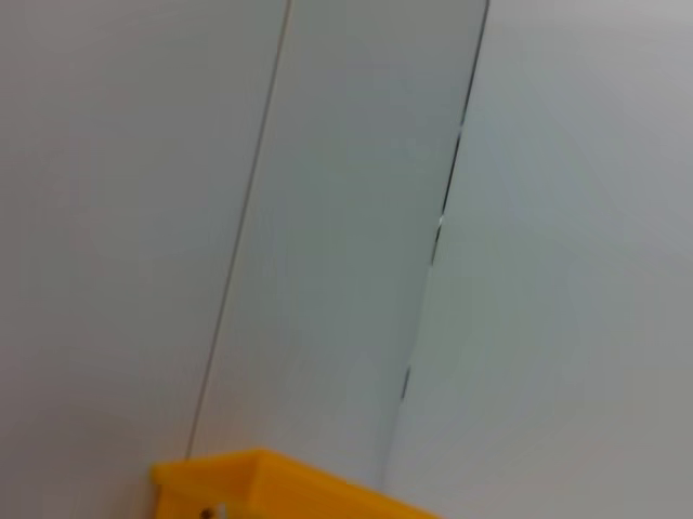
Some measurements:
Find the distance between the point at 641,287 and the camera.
It's roughly 75.8 centimeters from the lens.
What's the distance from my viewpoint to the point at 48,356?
Looks like 40.8 centimeters.
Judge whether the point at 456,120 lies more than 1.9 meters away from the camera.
Nope.
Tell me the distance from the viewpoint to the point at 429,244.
87.3 centimeters from the camera.
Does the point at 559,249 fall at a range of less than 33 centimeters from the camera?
Nope.
